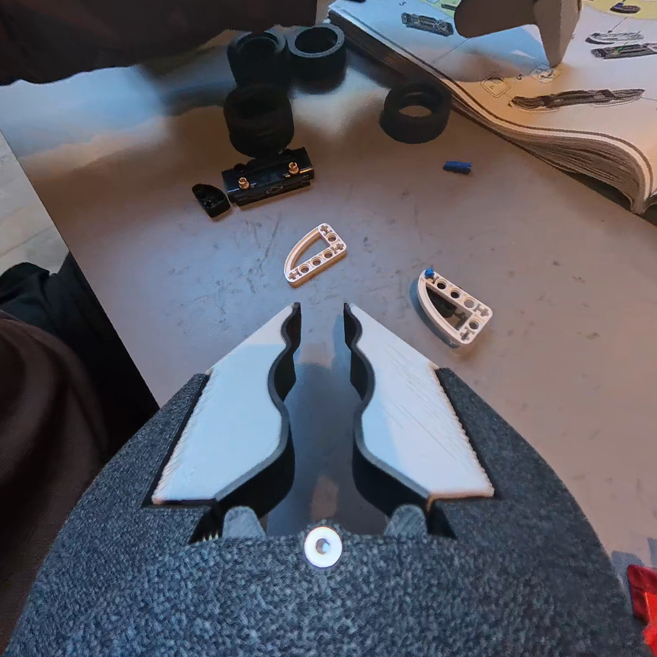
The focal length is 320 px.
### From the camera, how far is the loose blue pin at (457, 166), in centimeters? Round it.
Estimated at 20cm.

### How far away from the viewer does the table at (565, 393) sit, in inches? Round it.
Looks like 6in.

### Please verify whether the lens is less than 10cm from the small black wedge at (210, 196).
No

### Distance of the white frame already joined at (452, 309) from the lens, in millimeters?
It's about 163mm away.

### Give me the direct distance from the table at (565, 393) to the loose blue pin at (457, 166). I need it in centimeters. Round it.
About 14cm.

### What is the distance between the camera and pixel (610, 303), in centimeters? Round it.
It's roughly 17cm from the lens.

